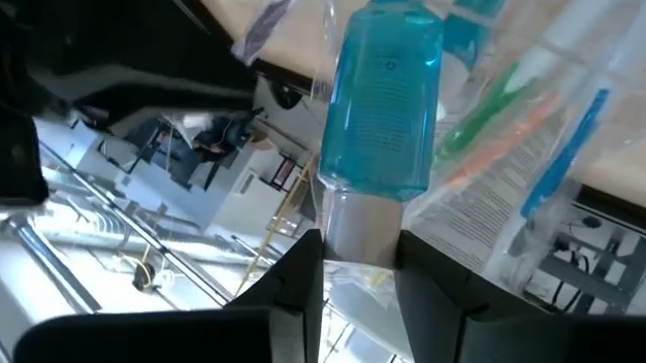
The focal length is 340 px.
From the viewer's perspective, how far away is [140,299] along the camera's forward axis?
3.539 meters

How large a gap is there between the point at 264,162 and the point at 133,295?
6.735 feet

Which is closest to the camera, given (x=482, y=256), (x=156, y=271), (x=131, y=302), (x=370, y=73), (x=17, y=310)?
(x=370, y=73)

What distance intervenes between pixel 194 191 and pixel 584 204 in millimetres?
4300

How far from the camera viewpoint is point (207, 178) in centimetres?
420.2

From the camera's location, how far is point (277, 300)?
6.3 cm

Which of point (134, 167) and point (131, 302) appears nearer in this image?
point (131, 302)

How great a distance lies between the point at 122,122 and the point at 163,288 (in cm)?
427.5

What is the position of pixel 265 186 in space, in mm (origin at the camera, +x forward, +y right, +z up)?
(4299, -732, -60)

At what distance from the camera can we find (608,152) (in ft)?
0.826

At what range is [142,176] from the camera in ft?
13.778

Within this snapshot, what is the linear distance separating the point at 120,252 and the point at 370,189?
4.672 meters

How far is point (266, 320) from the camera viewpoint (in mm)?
38

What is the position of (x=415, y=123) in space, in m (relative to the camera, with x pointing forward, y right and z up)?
(0.100, 0.028, 0.017)

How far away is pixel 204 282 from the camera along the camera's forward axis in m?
3.911

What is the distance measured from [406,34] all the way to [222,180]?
4281mm

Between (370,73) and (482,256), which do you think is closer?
(370,73)

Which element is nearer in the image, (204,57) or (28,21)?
(28,21)

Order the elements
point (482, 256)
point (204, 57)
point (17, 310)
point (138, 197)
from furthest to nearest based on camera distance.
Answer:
point (138, 197) > point (17, 310) > point (482, 256) > point (204, 57)

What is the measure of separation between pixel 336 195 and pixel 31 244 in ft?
13.814

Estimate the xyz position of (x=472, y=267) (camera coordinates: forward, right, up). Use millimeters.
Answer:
(229, 104, -60)

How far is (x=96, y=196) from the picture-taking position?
13.284ft

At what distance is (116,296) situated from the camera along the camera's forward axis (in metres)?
3.345
